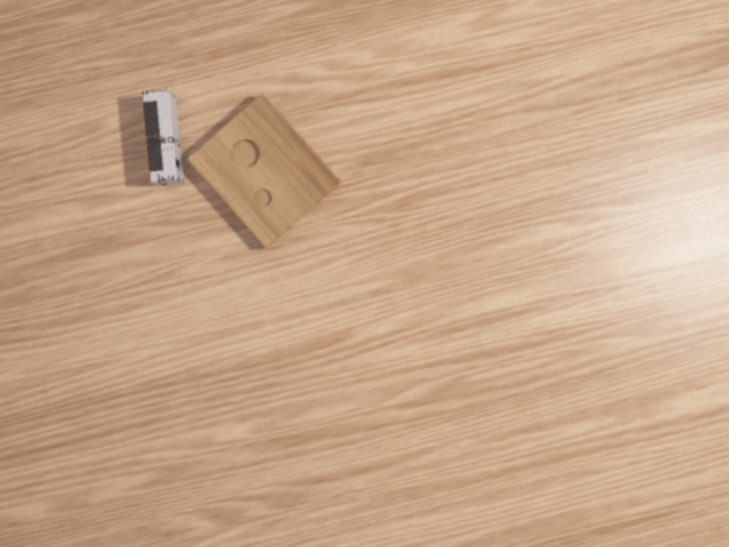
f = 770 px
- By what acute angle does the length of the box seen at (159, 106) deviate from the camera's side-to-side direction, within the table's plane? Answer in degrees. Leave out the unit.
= 84
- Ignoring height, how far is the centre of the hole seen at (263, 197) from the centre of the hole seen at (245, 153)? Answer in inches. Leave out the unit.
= 1.2
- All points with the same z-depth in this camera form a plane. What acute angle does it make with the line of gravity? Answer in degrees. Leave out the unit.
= 87
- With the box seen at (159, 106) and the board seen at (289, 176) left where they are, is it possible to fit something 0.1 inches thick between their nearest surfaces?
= Yes
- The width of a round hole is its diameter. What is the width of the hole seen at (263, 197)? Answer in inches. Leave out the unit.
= 0.4
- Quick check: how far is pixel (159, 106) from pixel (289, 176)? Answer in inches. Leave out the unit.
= 3.6
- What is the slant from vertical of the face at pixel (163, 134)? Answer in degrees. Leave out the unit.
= 90
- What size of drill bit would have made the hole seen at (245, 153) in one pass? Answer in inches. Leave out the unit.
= 0.7
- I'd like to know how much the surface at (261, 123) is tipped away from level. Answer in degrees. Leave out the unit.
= 0
